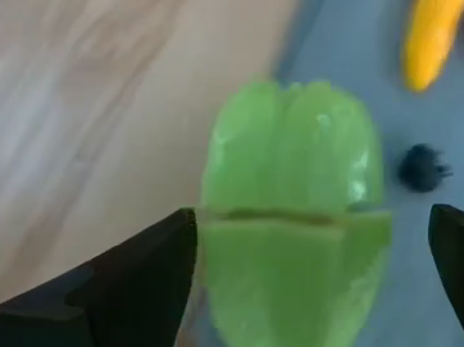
**Question:** I'm curious how wide the dark berry near (421, 172) is. A rough figure will do.
**Answer:** 14 millimetres, roughly.

**Question:** Give the depth of the dark berry near (421, 172) relative to the camera. A rough figure will do.
**Answer:** About 134 millimetres from the camera.

